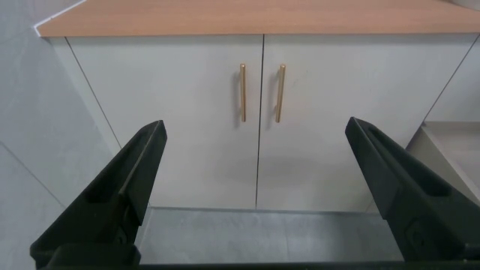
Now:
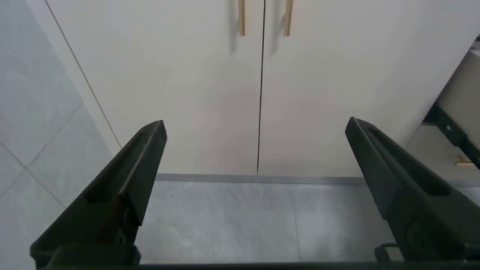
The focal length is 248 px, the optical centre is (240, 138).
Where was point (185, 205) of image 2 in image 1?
[194, 233]
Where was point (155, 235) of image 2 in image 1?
[169, 259]
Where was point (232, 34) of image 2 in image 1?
[236, 117]
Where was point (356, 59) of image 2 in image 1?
[333, 133]
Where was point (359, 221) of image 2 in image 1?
[342, 248]
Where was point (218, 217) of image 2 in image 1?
[222, 243]
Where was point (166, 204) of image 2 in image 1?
[177, 231]
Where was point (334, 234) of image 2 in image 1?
[320, 260]
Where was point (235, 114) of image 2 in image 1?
[237, 166]
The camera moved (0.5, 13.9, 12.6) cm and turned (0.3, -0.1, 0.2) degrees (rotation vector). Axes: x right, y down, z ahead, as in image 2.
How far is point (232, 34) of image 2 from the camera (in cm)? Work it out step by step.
Match in image 1: (236, 117)
Lens distortion: small
With the camera's turn undone = (236, 117) rotated by (-0.3, 0.1, -0.2) degrees = (236, 118)
Shift in y = 118 − 34 = 84 px
Pixels from centre = 118 − 138 = -20 px
Depth = (focal length × move down − pixels from centre × move ahead) ÷ shift = (248 × 13.9 − (-20) × 12.6) ÷ 84 = (3447.2 − (-252)) ÷ 84 = 3699.2 ÷ 84 = 44.0 cm
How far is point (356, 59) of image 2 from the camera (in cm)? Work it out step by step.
Match in image 1: (333, 133)
Lens distortion: small
With the camera's turn undone = (333, 133) rotated by (-0.3, 0.1, -0.2) degrees = (333, 134)
Shift in y = 134 − 59 = 75 px
Pixels from centre = 134 − 138 = -4 px
Depth = (focal length × move down − pixels from centre × move ahead) ÷ shift = (248 × 13.9 − (-4) × 12.6) ÷ 75 = (3447.2 − (-50.4)) ÷ 75 = 3497.6 ÷ 75 = 46.6 cm
